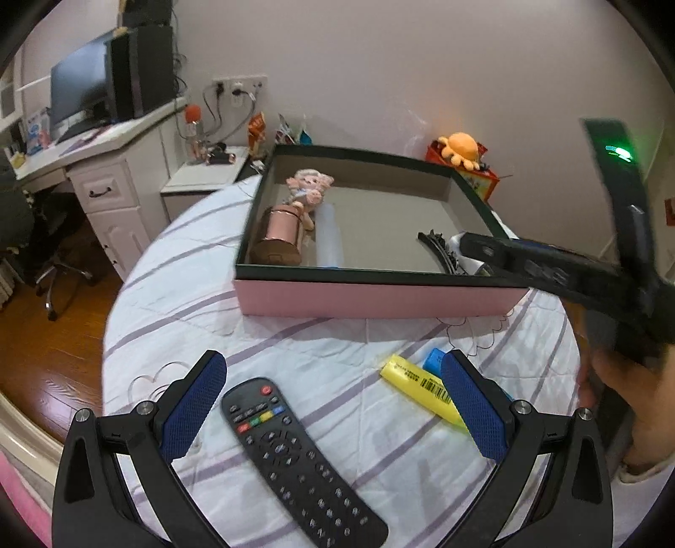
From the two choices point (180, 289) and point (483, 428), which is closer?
point (483, 428)

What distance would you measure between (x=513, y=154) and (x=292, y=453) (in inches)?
64.03

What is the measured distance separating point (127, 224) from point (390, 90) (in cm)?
118.0

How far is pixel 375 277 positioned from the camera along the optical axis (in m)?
0.189

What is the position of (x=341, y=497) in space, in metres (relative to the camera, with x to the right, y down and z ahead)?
(0.007, 0.136, 0.117)

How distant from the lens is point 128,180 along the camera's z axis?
596 millimetres

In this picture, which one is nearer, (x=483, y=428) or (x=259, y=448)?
(x=483, y=428)

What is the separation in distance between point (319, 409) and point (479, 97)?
1.387m

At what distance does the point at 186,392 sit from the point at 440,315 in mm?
222

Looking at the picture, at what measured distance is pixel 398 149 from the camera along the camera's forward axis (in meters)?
1.078

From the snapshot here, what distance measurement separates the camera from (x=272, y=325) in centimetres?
20.9

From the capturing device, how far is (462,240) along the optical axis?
182 millimetres

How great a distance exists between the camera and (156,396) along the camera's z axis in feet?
0.486

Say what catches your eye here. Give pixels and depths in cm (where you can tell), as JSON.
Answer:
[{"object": "white desk", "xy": [106, 169]}, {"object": "black remote", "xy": [295, 460], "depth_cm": 13.3}, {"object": "pink box", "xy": [380, 299], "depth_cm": 20.6}, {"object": "clear tube", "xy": [329, 236]}, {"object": "yellow highlighter", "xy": [422, 386], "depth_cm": 17.7}, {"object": "copper tin", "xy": [281, 236], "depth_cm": 21.3}]

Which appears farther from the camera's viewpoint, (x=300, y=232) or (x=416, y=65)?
(x=416, y=65)

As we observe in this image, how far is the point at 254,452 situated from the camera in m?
0.134

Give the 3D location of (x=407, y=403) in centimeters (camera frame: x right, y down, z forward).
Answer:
(5.9, 9.7, 17.8)

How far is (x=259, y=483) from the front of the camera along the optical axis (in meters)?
0.125
